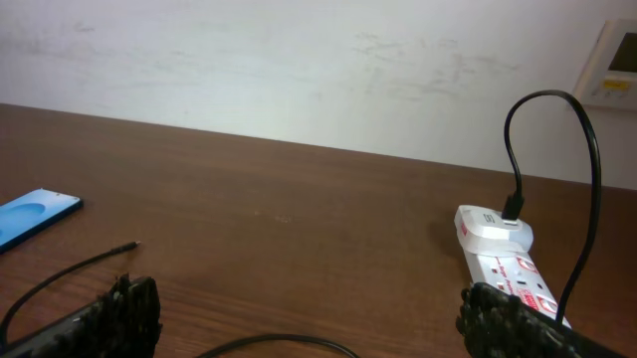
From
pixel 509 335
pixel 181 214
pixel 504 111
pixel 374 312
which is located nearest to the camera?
pixel 509 335

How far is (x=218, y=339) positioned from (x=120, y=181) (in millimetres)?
314

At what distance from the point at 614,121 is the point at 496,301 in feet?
2.132

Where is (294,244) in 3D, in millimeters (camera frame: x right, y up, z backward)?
(-25, -77, -376)

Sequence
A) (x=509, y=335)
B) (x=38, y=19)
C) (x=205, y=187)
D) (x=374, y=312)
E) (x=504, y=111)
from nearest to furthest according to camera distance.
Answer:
(x=509, y=335) < (x=374, y=312) < (x=205, y=187) < (x=504, y=111) < (x=38, y=19)

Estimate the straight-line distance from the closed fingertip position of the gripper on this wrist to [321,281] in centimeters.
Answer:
24.4

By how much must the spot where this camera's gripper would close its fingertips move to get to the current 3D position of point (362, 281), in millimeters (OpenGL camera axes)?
(49, -73, -237)

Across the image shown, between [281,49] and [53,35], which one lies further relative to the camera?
[53,35]

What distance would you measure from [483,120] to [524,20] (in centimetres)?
16.2

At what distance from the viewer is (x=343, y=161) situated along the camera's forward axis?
1.912ft

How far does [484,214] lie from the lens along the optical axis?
1.173 feet

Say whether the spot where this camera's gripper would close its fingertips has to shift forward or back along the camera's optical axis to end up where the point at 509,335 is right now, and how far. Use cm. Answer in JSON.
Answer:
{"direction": "back", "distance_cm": 1.9}

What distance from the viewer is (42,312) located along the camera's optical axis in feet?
0.893

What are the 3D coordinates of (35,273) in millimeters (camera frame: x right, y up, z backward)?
(-269, -93, -307)

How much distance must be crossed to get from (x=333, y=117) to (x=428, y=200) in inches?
9.23

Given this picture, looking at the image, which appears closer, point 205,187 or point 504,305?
point 504,305

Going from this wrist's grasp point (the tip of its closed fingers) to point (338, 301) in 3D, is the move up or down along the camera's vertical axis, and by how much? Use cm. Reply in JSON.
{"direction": "down", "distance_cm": 8.4}

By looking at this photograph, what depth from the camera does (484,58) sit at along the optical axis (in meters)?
0.520

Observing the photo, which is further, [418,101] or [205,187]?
[418,101]

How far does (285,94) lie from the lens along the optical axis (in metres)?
0.604

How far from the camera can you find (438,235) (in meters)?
0.413

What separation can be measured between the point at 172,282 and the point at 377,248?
22.4 centimetres

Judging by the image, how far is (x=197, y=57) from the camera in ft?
1.958

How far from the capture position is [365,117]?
1.965 feet

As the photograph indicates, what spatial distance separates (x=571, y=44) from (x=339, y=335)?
1.804ft

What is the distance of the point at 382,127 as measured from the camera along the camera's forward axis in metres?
0.602

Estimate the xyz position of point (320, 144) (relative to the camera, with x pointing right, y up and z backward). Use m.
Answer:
(0.011, 0.065, -0.639)
